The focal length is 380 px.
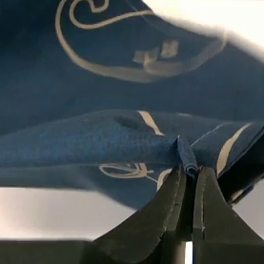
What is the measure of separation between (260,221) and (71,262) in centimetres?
39.6

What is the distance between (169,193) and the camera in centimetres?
11.3

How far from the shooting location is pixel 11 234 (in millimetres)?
523

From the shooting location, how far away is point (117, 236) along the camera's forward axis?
83mm

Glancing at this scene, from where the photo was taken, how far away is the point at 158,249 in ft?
0.24

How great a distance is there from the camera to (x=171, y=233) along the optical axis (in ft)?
0.27

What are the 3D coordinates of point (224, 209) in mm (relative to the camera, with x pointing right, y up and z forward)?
(24, -20, 96)

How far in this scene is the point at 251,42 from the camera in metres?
0.47

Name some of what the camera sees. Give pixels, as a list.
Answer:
- cloth [20, 64]

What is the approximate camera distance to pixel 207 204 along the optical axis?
0.10 m

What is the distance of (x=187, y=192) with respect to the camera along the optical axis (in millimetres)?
115

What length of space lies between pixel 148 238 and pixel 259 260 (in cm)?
5.1

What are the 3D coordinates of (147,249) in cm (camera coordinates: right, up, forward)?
(0.3, -2.2, 7.2)
